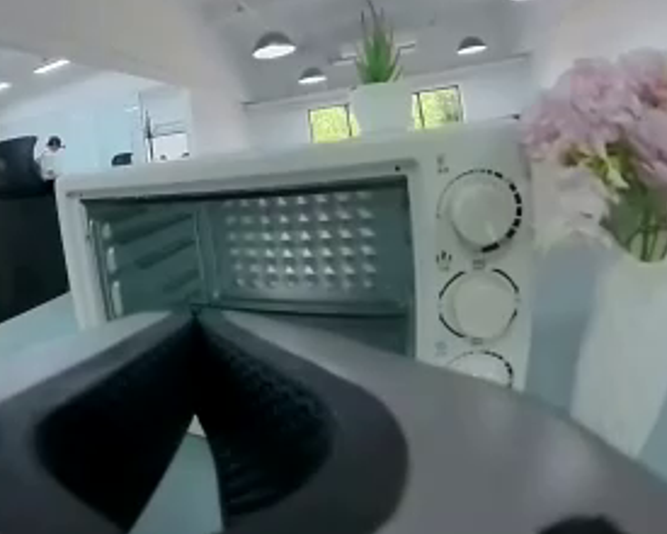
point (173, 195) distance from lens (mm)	295
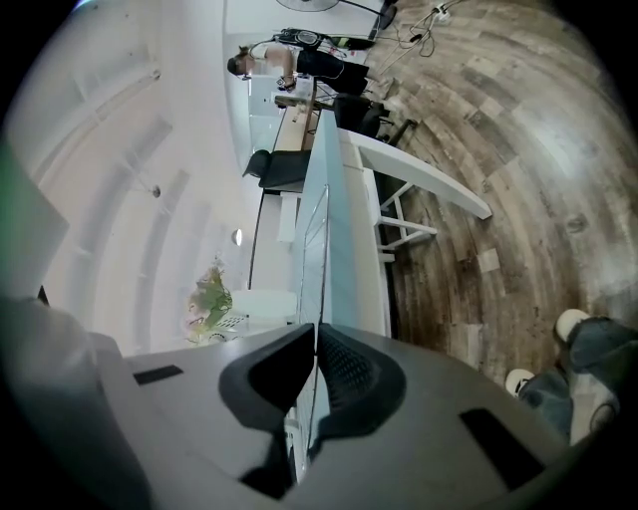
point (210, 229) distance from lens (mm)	3950
